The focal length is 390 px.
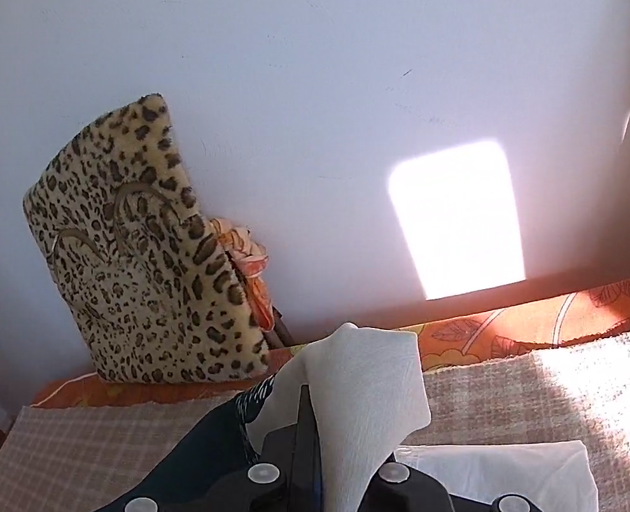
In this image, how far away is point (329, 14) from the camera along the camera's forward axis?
12.84 inches

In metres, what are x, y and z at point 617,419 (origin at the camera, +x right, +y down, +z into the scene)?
(0.231, 0.118, 0.212)

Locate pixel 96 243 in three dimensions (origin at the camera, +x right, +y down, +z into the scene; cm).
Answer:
(-30.2, -2.3, 48.4)

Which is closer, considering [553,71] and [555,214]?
[553,71]

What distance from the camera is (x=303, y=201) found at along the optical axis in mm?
453

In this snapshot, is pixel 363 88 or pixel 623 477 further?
pixel 363 88

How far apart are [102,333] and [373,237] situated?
435 millimetres

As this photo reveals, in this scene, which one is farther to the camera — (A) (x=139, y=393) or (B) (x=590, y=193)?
(A) (x=139, y=393)

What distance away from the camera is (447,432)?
0.28 m

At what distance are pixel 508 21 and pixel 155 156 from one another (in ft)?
1.23

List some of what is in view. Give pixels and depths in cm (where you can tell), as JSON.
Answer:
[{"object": "leopard cushion", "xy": [149, 258], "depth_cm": 44.5}, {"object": "folded white cloth", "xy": [518, 488]}, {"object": "cream cloth", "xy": [366, 398], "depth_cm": 9.1}, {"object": "orange patterned sheet", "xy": [569, 316], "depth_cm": 31.8}]

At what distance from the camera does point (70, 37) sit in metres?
0.37

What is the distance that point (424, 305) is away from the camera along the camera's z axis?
505 millimetres

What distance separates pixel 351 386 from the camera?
0.09m

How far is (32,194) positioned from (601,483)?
746mm

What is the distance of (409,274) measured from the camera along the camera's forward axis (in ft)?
1.57

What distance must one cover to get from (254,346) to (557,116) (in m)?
0.41

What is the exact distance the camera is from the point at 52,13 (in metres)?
0.35
